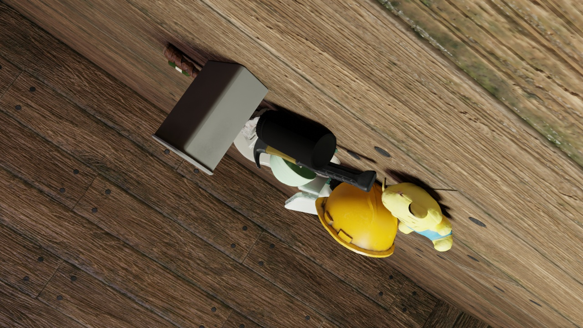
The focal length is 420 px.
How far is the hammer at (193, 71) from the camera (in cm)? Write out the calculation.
Edge pixels: (163, 50), (264, 110)
Physical size across the view ≈ 30.2 cm
Size in the image = √((264 - 163)² + (110 - 50)²) = 117 px
Distance = focal length × physical size / size in the image = 420 × 30.2 / 117 = 108.4 cm
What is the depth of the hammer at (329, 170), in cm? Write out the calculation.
Edge pixels: (253, 151), (373, 184)
Physical size across the view ≈ 29.2 cm
Size in the image = √((373 - 253)² + (184 - 151)²) = 124 px
Distance = focal length × physical size / size in the image = 420 × 29.2 / 124 = 98.9 cm
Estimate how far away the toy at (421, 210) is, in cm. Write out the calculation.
Edge pixels: (381, 195), (452, 230)
Physical size across the view ≈ 17.0 cm
Size in the image = √((452 - 381)² + (230 - 195)²) = 79 px
Distance = focal length × physical size / size in the image = 420 × 17.0 / 79 = 90.4 cm
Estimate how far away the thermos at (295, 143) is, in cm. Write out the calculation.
Edge pixels: (258, 119), (333, 154)
Physical size across the view ≈ 18.9 cm
Size in the image = √((333 - 258)² + (154 - 119)²) = 83 px
Distance = focal length × physical size / size in the image = 420 × 18.9 / 83 = 95.6 cm
